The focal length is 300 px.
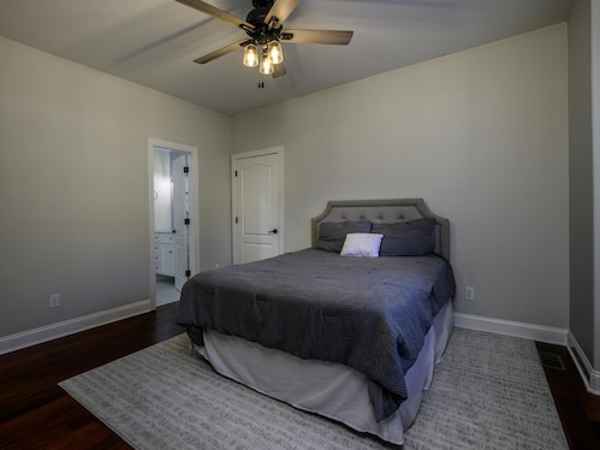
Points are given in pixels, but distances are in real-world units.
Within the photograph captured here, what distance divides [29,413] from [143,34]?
2826 millimetres

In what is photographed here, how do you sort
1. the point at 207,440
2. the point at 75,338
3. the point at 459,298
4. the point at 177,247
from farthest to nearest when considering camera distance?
the point at 177,247 → the point at 459,298 → the point at 75,338 → the point at 207,440

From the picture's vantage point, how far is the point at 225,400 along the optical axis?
1851 mm

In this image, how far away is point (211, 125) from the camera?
4.24 metres

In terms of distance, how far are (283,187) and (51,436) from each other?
3.32 m

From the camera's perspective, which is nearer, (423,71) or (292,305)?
(292,305)

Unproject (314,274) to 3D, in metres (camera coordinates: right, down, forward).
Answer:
(0.08, 0.35, 2.19)

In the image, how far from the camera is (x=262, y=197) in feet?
14.2

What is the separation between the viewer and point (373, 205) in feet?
11.5

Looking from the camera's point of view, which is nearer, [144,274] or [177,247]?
[144,274]

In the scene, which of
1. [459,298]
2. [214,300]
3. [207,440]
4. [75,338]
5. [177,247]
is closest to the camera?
[207,440]

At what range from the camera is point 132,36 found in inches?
92.6

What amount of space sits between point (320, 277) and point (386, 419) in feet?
2.82

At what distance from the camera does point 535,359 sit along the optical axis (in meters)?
2.52

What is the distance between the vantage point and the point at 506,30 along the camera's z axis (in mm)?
2733

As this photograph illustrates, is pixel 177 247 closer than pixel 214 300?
No

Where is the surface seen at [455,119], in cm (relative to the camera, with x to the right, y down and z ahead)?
(150, -105, 311)

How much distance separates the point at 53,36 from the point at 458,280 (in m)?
4.31

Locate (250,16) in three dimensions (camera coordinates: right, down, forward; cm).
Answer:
(-33, -136, 186)

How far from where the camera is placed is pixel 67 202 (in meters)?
2.70

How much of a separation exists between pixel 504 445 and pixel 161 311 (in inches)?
129

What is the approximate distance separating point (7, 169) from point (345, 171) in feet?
11.1

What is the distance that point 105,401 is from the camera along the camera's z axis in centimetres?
177
